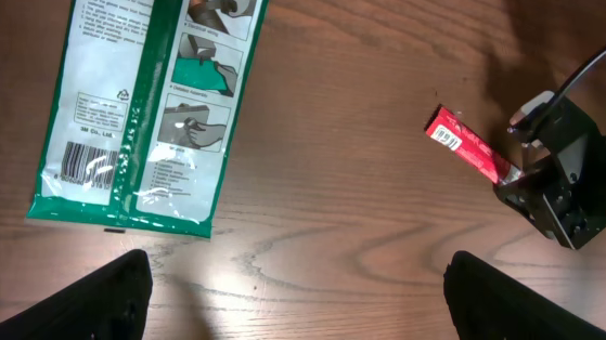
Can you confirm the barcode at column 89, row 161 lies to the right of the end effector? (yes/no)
no
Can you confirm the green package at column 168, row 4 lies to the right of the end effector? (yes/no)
no
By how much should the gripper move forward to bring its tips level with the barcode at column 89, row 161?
16.1 cm
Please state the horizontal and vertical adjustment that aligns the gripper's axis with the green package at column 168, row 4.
9.4 cm left and 5.2 cm up
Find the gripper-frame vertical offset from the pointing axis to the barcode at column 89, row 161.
5.5 cm down
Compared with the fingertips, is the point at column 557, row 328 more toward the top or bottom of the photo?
bottom
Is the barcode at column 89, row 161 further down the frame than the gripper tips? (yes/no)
no
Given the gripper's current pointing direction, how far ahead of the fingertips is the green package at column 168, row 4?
20.7 cm
